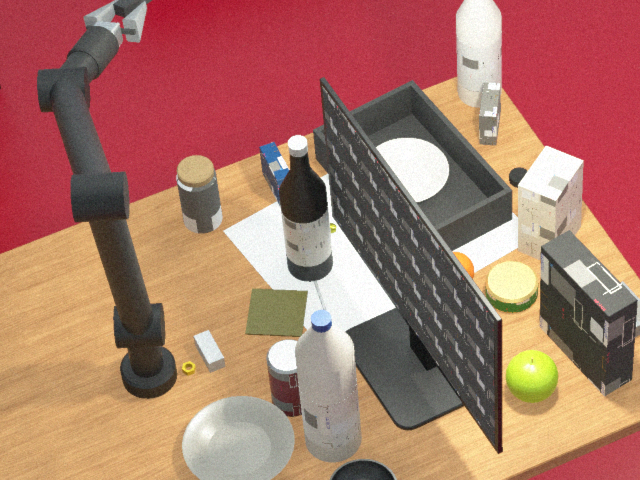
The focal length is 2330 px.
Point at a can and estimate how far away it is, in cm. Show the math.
Pixel: (511, 287)
Edge pixels: (485, 287), (537, 287)
Apparent size = 537 - 485 = 52 px
Physical size ≈ 8.3 cm
Depth = focal length * physical size / apparent size = 2330 * 8.3 / 52 = 371.9 cm
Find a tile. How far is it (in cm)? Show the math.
Pixel: (276, 312)
Edge pixels: (249, 311), (304, 313)
Apparent size = sqrt((304 - 249)^2 + (313 - 311)^2) = 55 px
Physical size ≈ 9.0 cm
Depth = focal length * physical size / apparent size = 2330 * 9.0 / 55 = 381.3 cm
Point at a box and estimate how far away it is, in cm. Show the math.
Pixel: (489, 114)
Edge pixels: (487, 144), (492, 83)
Apparent size = sqrt((492 - 487)^2 + (144 - 83)^2) = 61 px
Physical size ≈ 10.4 cm
Depth = focal length * physical size / apparent size = 2330 * 10.4 / 61 = 397.2 cm
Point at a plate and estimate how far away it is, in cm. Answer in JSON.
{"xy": [416, 165], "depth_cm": 394.7}
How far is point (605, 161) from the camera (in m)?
4.858
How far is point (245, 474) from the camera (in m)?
3.580
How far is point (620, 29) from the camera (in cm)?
509.4
